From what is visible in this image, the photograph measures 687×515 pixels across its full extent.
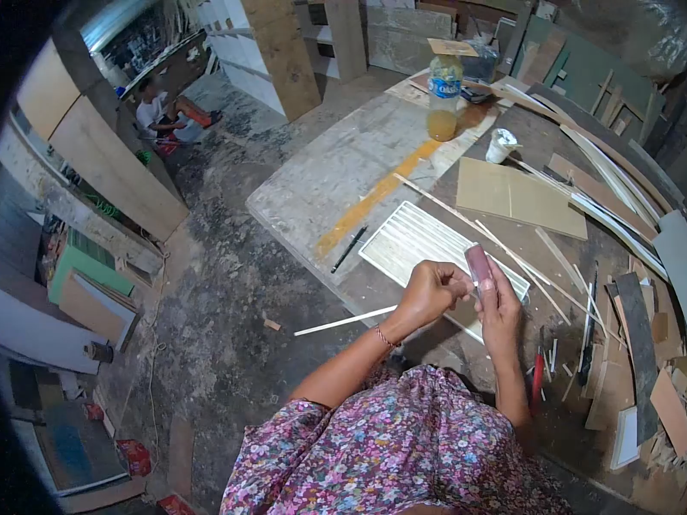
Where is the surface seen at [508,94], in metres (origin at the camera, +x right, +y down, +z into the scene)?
(0.600, -0.643, 0.719)

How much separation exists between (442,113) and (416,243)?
1.415 ft

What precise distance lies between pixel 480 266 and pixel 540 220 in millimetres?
369

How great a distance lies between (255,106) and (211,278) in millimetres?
2368

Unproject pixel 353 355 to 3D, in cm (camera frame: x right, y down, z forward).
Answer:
(1.1, 12.2, 31.5)

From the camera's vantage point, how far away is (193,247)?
6.452 feet

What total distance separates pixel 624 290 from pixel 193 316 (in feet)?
7.496

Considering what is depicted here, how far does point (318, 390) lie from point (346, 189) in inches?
21.22

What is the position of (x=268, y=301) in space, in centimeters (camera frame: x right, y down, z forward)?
(-47.3, 26.9, 159.2)

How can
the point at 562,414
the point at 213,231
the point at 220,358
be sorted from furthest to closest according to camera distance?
the point at 213,231 > the point at 220,358 > the point at 562,414

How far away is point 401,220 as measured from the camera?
1.870ft

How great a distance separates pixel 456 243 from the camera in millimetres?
523

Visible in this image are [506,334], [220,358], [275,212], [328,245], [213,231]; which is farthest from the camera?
[213,231]

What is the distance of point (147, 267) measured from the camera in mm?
1998

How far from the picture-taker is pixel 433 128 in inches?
27.78

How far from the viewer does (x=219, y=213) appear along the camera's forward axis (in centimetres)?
203.8

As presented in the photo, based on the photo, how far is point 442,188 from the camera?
23.54 inches

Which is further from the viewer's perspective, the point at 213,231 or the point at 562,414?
the point at 213,231

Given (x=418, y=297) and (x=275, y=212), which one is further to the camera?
(x=275, y=212)

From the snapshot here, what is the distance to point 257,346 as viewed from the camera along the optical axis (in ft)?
4.898

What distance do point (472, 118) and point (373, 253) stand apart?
66.0 centimetres

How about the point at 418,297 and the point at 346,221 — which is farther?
the point at 346,221

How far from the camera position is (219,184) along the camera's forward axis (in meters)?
2.179
